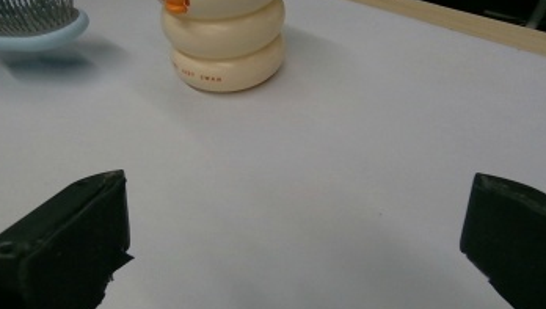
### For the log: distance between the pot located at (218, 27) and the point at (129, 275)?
17.5 cm

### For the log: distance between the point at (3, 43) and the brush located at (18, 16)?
2.9 cm

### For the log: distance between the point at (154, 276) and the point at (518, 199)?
17.1 cm

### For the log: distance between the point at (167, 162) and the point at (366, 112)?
15.8 cm

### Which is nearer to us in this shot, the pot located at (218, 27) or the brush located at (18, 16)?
the pot

